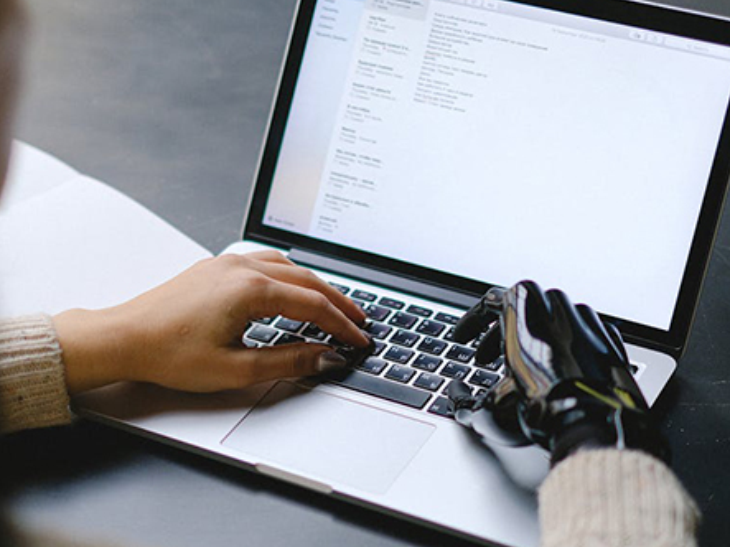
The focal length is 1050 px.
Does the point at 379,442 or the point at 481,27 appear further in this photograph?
the point at 481,27

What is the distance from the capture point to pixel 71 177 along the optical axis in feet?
3.53

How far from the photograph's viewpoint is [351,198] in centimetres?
94

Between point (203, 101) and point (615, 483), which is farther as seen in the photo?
point (203, 101)

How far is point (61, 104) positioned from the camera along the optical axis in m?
1.23

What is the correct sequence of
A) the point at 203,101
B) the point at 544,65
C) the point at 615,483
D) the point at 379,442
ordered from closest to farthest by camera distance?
the point at 615,483 < the point at 379,442 < the point at 544,65 < the point at 203,101

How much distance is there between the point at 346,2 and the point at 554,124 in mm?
214

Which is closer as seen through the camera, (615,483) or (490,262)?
(615,483)

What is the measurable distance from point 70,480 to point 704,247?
523 mm

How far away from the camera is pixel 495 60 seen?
2.99 feet

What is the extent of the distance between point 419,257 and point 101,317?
29 cm

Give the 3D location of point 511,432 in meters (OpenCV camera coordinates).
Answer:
(0.10, 0.11, 0.74)

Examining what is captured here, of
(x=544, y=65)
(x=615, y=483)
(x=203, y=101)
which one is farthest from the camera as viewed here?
(x=203, y=101)

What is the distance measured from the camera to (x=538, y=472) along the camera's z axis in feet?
2.39

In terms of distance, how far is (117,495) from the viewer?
0.71m

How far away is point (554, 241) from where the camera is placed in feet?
2.95

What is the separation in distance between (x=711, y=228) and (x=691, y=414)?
0.49ft

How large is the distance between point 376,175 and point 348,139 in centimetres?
4

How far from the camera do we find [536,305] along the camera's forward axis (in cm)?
75

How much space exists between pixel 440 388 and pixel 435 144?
23 centimetres

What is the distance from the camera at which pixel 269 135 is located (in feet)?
3.12

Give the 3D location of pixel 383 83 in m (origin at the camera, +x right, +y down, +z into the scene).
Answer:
(0.02, -0.17, 0.93)

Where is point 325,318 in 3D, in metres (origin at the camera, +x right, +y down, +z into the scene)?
(-0.03, 0.04, 0.83)
